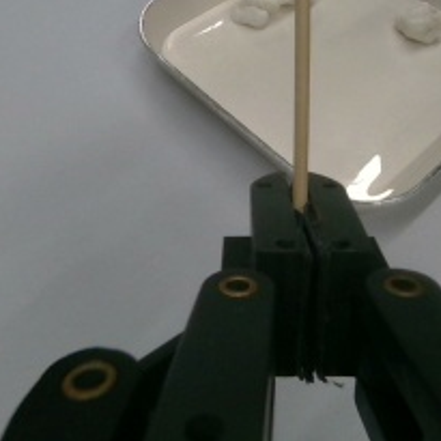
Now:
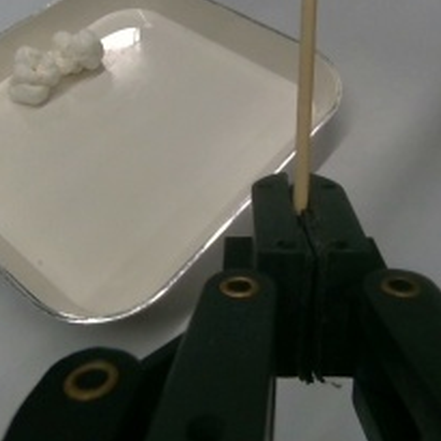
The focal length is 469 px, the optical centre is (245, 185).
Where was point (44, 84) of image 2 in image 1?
[267, 10]
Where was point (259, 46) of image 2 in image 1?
out of view
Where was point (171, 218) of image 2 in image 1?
[388, 139]
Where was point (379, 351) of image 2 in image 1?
on the gripper
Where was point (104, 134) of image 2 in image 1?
[319, 61]
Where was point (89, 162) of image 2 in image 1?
[309, 83]
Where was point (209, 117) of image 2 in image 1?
[412, 60]
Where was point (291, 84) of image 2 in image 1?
out of view
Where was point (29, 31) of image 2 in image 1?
out of view
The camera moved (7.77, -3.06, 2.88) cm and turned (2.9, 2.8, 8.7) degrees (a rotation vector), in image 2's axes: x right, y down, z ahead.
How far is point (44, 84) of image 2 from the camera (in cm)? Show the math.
Same point in image 1: (267, 10)
Lens distortion: small
Without the rotation = (267, 10) rotated by (-2.9, -2.8, -8.7) degrees = (219, 37)
Parallax in x = 219 - 44 = 175 px
Pixels from centre = 219 - 245 = -26 px
Depth = (focal length * move right - pixels from centre * move ahead) / parallax = (469 * 7.77 - (-26) * 2.88) / 175 = (3644.13 - (-74.88)) / 175 = 3719.01 / 175 = 21.3 cm
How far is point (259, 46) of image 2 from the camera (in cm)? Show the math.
Same point in image 1: out of view, so can't triangulate
Depth: about 22.2 cm
